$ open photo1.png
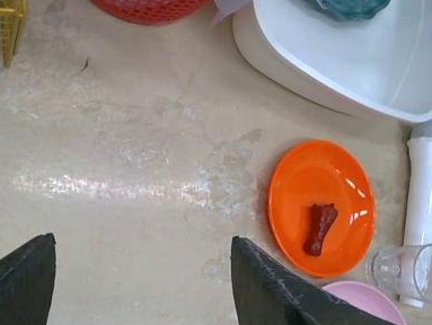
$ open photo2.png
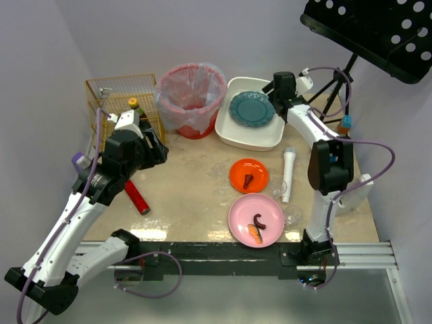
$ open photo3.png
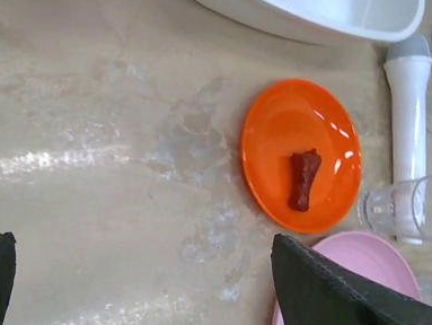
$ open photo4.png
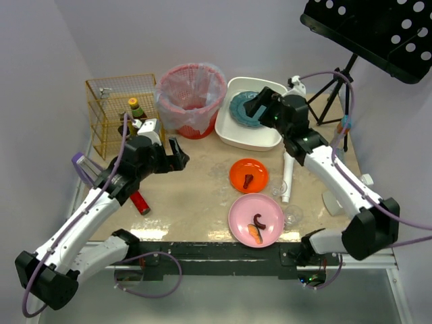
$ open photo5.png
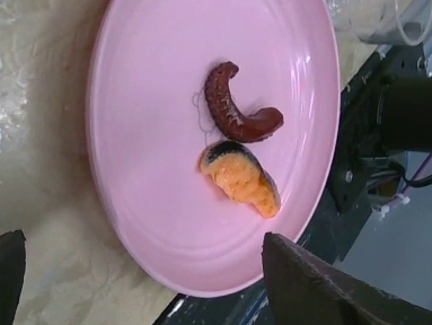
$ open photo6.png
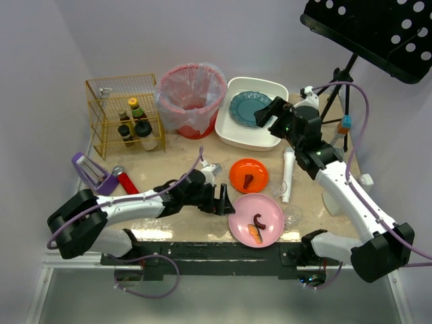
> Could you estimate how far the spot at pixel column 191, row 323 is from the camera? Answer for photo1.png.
0.425 m
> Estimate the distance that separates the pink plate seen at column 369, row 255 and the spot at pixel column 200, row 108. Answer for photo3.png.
0.241 m
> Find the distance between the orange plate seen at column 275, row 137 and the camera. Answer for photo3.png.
0.442 m
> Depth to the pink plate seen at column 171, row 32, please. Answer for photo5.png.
0.225 m
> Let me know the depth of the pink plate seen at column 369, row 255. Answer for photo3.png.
0.480 m
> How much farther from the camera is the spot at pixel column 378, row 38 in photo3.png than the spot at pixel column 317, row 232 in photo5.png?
0.065 m
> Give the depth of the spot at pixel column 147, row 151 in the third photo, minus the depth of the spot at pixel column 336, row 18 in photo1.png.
-0.207 m
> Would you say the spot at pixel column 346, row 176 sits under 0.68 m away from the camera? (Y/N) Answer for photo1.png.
Y
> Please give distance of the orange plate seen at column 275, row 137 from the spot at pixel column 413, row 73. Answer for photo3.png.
0.189 m
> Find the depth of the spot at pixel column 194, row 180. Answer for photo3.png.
0.395 m
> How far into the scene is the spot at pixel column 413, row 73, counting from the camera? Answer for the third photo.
0.513 m
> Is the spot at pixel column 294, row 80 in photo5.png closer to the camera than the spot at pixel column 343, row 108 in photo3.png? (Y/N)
Y
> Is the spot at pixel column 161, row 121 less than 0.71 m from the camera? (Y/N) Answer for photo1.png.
Y
